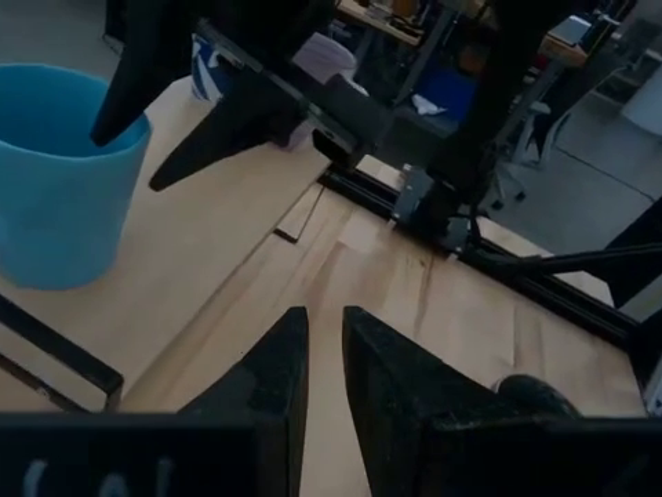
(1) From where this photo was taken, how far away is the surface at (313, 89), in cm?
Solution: about 21.4 cm
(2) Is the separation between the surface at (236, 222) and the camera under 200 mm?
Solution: no
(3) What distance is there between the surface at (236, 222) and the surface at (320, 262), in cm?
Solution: about 25.1 cm
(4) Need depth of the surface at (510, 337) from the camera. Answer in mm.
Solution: about 642 mm
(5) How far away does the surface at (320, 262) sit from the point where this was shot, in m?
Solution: about 0.592 m
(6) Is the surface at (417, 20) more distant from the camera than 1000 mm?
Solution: yes
